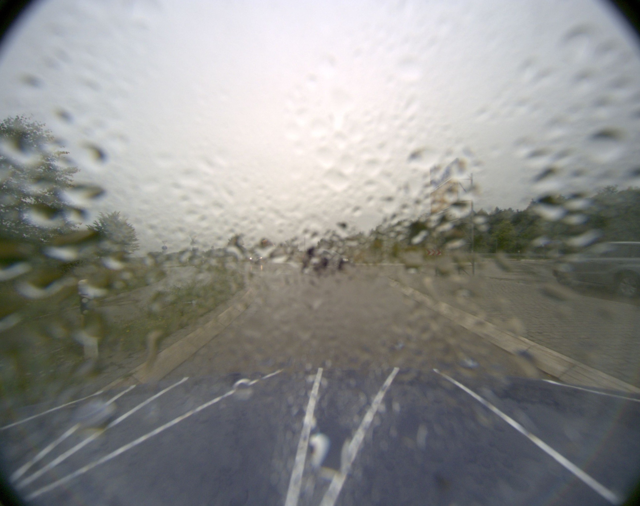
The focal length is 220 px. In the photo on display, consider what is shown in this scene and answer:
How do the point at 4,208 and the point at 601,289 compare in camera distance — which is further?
the point at 4,208

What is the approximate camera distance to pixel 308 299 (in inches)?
294

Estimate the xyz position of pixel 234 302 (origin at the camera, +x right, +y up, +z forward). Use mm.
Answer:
(-2640, -1405, 6818)

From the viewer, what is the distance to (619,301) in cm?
616

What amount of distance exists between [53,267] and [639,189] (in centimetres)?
7180

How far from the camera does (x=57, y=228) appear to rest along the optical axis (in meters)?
8.87

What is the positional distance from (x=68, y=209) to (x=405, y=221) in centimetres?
7650

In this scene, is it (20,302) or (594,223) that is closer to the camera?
(20,302)

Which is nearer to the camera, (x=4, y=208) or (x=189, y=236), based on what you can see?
(x=4, y=208)

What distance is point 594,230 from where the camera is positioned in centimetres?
3756

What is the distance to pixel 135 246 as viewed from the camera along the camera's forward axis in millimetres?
25745

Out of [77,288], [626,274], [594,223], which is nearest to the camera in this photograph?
[626,274]

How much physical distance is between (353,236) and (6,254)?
28.4 m

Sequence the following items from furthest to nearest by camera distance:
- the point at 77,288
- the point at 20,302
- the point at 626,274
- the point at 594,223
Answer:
the point at 594,223 > the point at 77,288 > the point at 626,274 > the point at 20,302

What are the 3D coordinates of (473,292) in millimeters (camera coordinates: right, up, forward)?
(4612, -1124, 6821)

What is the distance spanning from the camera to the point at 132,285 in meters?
9.29

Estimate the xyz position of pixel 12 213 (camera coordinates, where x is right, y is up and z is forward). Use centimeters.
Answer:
(-1179, 162, 858)

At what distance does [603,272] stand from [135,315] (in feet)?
43.9

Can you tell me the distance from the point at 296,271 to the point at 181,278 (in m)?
7.09

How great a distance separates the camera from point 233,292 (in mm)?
7825

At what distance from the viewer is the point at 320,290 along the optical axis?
8741 mm

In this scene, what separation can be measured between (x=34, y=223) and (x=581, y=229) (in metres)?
64.4

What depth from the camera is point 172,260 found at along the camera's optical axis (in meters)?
50.6
